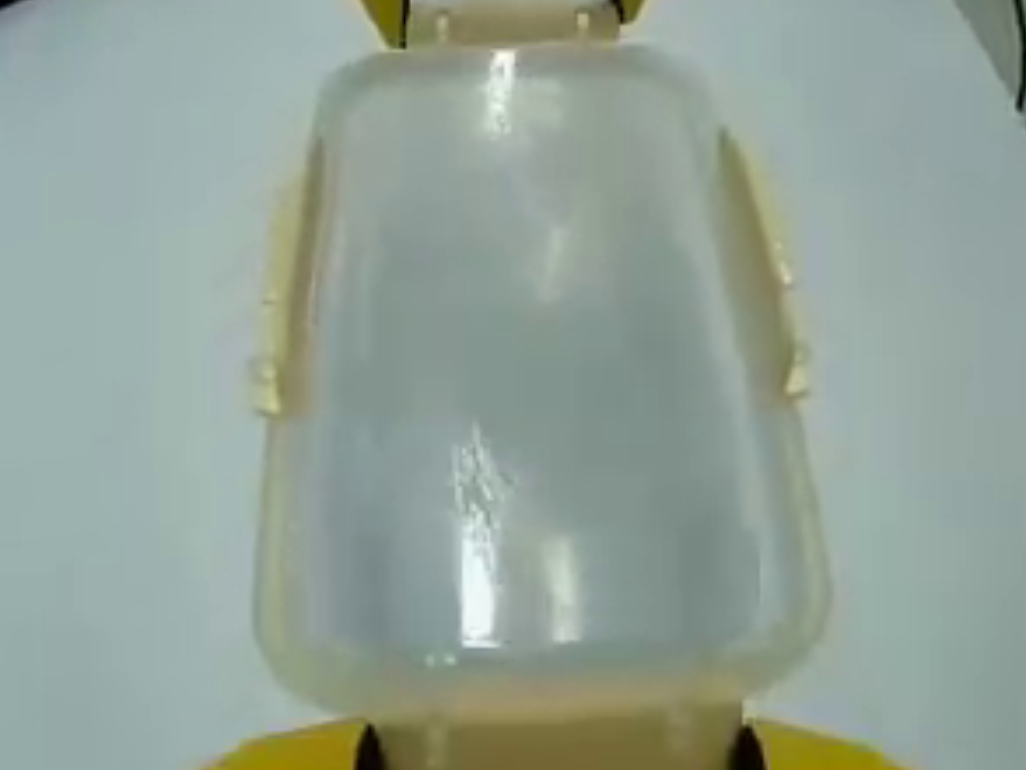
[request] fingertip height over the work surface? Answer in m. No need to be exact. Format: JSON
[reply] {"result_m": 0.09}
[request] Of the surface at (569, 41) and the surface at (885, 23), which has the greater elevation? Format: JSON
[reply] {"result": "surface at (569, 41)"}
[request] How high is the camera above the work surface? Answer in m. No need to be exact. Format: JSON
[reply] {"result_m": 0.22}
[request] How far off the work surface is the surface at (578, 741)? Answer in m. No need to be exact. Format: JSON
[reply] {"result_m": 0.10}
